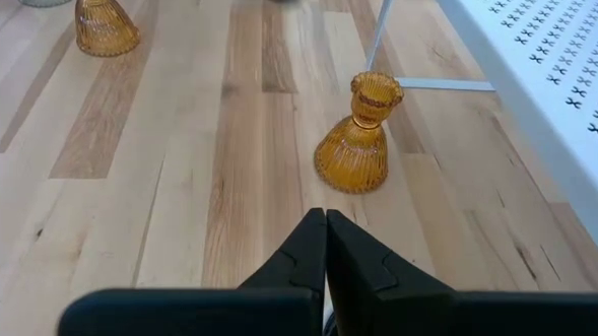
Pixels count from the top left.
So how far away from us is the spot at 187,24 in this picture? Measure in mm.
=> 418 millimetres
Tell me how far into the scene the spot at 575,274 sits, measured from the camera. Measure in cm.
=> 26 centimetres
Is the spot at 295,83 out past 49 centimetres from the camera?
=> nope
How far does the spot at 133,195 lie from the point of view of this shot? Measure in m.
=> 0.26 metres
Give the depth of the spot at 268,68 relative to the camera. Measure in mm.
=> 380 millimetres
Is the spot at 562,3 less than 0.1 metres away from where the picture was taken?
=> nope
